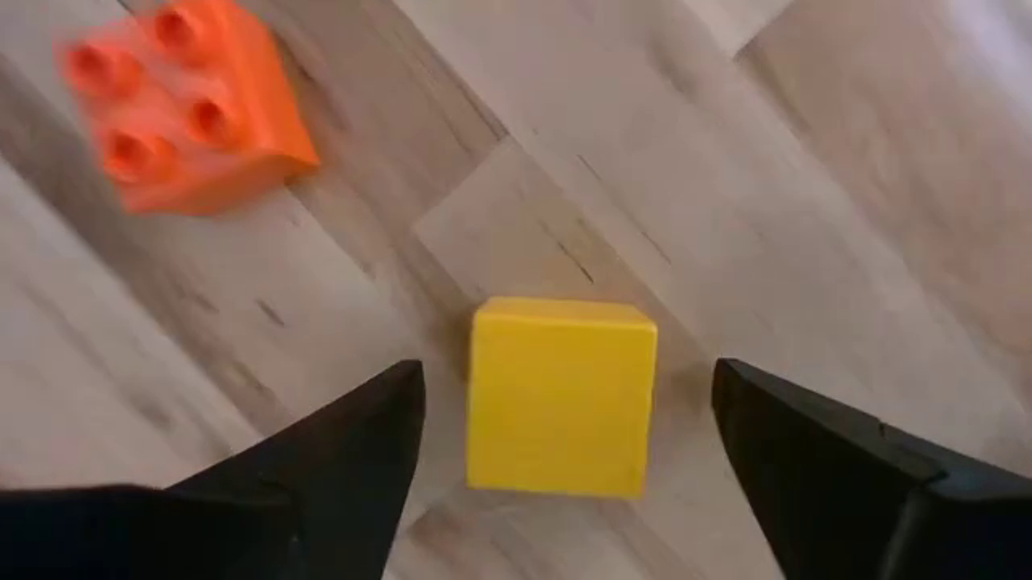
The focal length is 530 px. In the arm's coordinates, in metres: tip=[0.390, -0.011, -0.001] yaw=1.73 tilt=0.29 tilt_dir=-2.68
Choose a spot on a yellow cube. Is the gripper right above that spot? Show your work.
Yellow cube: at (563, 395)
Going straight down, the gripper lands at: (576, 378)
Gap right in the image: about -0.001 m
Gap up in the image: about 0.003 m
Image right, in the arm's axes = (cos(yaw), sin(yaw)) = (cos(1.73), sin(1.73)) = (-0.159, 0.987)
Image up, in the arm's axes = (-sin(yaw), cos(yaw)) = (-0.987, -0.159)
Move = gap right * image right + gap up * image up = -0.001 * (-0.159, 0.987) + 0.003 * (-0.987, -0.159) = (-0.003, -0.001) m
New position = tip + move = (0.390, -0.011) + (-0.003, -0.001) = (0.387, -0.012) m
Length of the move = sqrt((-0.003)^2 + (-0.001)^2) = 0.003 m
Lined up (within 0.02 m)? 0.003 < 0.02, so yes
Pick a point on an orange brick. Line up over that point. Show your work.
Orange brick: at (186, 103)
Going straight down, the gripper lands at: (576, 378)
Gap right in the image: about -0.070 m
Gap up in the image: about 0.053 m
Image right, in the arm's axes = (cos(yaw), sin(yaw)) = (cos(1.73), sin(1.73)) = (-0.159, 0.987)
Image up, in the arm's axes = (-sin(yaw), cos(yaw)) = (-0.987, -0.159)
Move = gap right * image right + gap up * image up = -0.070 * (-0.159, 0.987) + 0.053 * (-0.987, -0.159) = (-0.041, -0.078) m
New position = tip + move = (0.390, -0.011) + (-0.041, -0.078) = (0.349, -0.089) m
Length of the move = sqrt((-0.041)^2 + (-0.078)^2) = 0.088 m
Lined up to begin with (within 0.02 m)? 0.088 >= 0.02, so no
